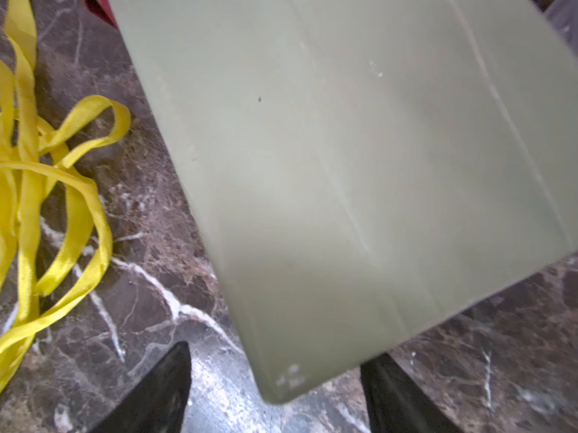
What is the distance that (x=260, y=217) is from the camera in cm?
8.7

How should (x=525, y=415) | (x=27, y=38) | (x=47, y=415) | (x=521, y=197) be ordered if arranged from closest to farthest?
(x=521, y=197) → (x=525, y=415) → (x=47, y=415) → (x=27, y=38)

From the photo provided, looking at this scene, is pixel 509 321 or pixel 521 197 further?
pixel 509 321

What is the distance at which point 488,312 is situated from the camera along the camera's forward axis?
13.5cm

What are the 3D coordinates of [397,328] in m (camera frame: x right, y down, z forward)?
(0.034, 0.033, 0.080)

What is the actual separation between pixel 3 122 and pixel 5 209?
5.9 centimetres

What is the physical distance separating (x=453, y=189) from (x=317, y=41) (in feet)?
0.219

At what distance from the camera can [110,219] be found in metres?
0.159

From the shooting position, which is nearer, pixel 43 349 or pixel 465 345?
pixel 465 345

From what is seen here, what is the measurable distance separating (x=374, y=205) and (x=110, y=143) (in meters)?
0.169

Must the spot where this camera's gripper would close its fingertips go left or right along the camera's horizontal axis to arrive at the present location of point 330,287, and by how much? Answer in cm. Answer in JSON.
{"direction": "right", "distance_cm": 1.9}

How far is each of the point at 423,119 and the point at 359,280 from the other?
2.13 inches

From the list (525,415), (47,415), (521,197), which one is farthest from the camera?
(47,415)

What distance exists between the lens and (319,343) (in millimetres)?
81

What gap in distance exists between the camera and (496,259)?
7.8 cm

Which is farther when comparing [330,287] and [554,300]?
[554,300]

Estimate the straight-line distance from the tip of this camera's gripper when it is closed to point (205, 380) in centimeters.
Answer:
7.8

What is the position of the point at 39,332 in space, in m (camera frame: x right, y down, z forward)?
(-0.172, 0.074, 0.156)

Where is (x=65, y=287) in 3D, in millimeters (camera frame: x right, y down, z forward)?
(-154, 45, 157)

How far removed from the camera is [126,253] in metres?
0.156

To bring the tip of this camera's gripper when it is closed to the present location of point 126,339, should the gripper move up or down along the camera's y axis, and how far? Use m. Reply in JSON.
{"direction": "down", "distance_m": 0.024}

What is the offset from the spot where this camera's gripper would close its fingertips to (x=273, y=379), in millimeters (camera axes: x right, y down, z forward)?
(0, 1, -14)

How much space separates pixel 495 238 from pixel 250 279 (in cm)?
7.9

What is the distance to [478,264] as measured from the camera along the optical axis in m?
0.079

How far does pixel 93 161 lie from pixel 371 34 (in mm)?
187

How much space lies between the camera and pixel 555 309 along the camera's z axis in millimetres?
132

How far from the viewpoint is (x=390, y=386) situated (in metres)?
0.074
